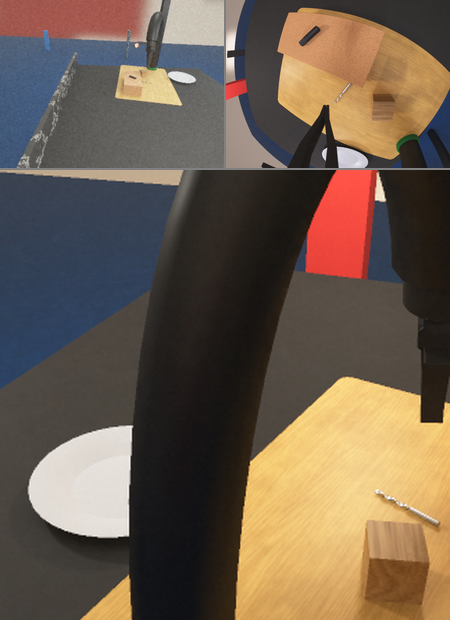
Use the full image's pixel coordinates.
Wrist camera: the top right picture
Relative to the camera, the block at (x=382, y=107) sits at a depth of 189 millimetres.
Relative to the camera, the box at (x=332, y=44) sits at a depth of 170 millimetres.
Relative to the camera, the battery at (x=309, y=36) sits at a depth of 165 millimetres.
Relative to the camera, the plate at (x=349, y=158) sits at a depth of 323 millimetres.
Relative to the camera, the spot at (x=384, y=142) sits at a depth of 262 millimetres.
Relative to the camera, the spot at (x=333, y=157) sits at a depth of 65 millimetres.
